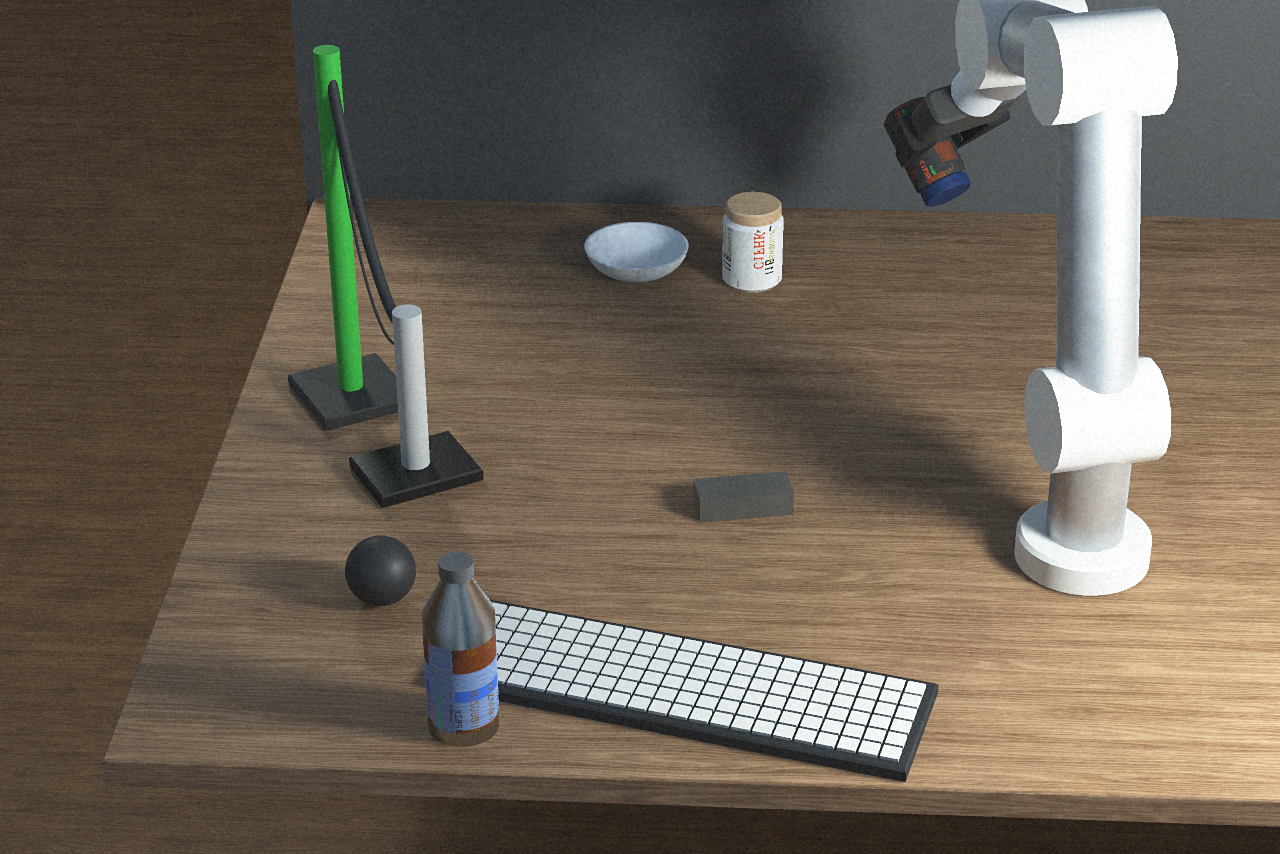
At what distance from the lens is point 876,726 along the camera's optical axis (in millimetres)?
2213

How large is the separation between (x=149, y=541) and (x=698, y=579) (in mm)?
1522

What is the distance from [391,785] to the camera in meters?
2.200

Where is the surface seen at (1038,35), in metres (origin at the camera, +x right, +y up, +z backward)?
(0.354, 0.348, -2.255)

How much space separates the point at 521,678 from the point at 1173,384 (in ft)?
2.862

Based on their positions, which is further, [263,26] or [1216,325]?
[263,26]

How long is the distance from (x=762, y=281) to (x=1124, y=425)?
2.227 feet

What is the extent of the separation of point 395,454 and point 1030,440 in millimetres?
651

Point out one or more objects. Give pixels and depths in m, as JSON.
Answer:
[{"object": "block", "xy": [743, 496], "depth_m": 2.510}, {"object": "bowl", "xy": [636, 250], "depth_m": 2.999}]

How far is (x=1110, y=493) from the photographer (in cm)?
237.7

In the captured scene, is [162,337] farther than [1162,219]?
Yes

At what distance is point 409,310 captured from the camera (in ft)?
8.192

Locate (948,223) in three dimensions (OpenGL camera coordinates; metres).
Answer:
(0.374, 0.246, -3.072)

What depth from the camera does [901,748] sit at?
7.175 feet

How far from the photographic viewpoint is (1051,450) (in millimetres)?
2349

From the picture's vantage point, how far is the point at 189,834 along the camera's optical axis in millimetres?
3182

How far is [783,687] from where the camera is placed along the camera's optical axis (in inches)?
89.02

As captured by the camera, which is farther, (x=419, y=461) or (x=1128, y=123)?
(x=419, y=461)
